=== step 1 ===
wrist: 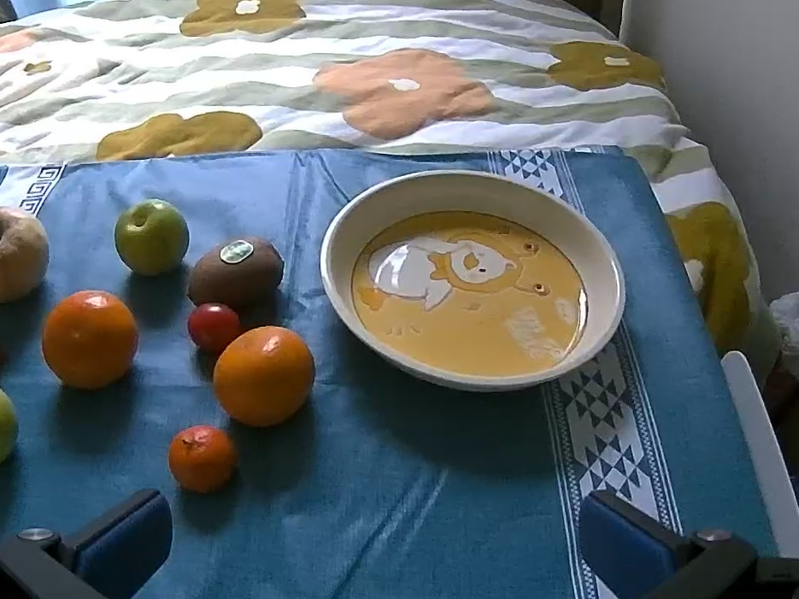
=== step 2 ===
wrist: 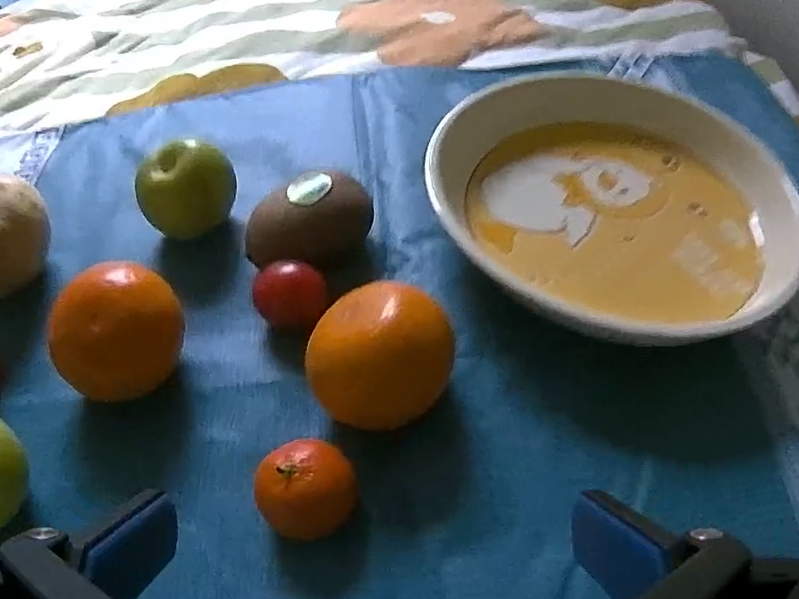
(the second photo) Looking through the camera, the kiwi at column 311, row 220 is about 290 mm away.
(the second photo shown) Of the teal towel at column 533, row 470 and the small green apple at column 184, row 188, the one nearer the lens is the teal towel.
